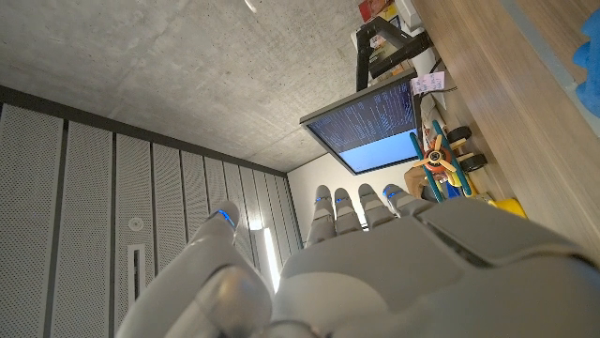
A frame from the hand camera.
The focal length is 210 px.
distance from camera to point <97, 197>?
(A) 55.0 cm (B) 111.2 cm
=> (B)
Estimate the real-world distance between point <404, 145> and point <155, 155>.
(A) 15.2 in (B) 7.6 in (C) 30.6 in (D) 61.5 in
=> (D)
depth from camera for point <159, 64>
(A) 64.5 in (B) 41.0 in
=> (B)
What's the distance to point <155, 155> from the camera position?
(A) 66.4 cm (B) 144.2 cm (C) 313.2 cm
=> (B)
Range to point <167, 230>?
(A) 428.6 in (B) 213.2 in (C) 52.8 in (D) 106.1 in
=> (C)
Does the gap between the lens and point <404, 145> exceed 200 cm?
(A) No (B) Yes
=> (A)
